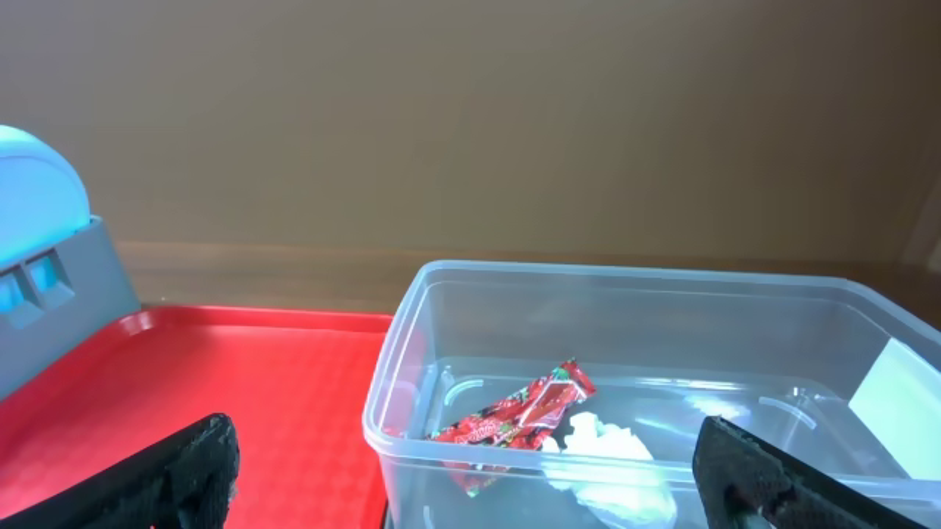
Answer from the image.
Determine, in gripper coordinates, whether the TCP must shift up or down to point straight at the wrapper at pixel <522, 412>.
Move down.
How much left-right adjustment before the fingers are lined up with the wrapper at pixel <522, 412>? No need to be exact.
0.04m to the right or so.
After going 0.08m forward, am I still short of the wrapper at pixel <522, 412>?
yes
